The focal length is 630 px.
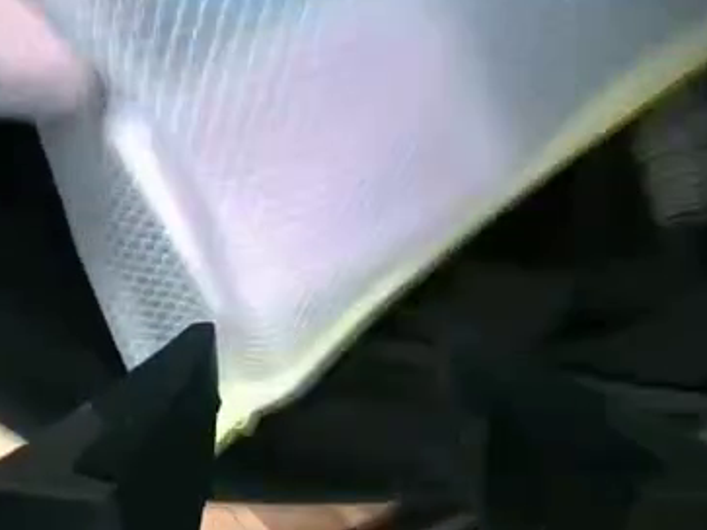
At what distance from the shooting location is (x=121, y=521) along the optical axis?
5.5 centimetres

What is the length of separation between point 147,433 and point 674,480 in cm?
5.0

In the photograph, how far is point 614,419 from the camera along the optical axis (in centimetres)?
7.6

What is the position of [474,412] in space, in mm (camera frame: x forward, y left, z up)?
(95, -17, -21)

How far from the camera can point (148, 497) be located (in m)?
0.063

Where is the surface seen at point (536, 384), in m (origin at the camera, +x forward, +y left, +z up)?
(0.085, -0.023, -0.015)

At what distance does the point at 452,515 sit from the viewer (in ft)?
0.992

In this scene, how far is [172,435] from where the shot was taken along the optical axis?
72 millimetres

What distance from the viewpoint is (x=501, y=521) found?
8.7 cm

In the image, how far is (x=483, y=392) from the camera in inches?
3.55

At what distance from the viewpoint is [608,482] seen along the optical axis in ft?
0.214

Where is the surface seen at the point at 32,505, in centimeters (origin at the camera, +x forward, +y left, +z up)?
(3.8, 2.0, -1.5)

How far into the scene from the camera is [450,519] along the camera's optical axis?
304 millimetres
